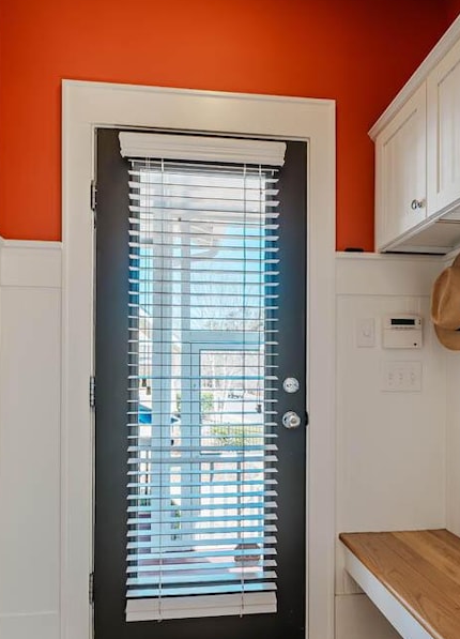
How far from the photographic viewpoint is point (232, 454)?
2282 millimetres

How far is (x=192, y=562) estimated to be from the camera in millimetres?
2204

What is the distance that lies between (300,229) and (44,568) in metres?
1.72

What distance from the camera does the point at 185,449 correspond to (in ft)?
7.40

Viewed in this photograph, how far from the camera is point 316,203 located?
2.43 m

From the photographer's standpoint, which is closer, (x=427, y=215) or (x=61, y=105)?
(x=427, y=215)

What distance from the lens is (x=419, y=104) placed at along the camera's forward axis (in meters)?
2.04

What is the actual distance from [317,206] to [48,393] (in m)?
1.35

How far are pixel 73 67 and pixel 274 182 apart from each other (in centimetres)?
92

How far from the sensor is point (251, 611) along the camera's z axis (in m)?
2.24

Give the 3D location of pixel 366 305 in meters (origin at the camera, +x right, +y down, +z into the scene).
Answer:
(0.59, -0.06, 2.43)

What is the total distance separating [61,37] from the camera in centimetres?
240

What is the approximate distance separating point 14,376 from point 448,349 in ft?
5.78

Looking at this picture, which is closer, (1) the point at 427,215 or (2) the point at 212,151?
(1) the point at 427,215

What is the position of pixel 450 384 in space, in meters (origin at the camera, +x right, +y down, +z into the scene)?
(0.96, 0.28, 2.40)

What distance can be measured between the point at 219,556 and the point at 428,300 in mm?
1409

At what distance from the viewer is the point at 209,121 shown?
7.85ft

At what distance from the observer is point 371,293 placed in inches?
95.7

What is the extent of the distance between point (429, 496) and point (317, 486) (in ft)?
1.69

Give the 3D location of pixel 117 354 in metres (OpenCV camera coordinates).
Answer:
(-0.46, 0.15, 2.29)

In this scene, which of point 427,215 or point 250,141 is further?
point 250,141
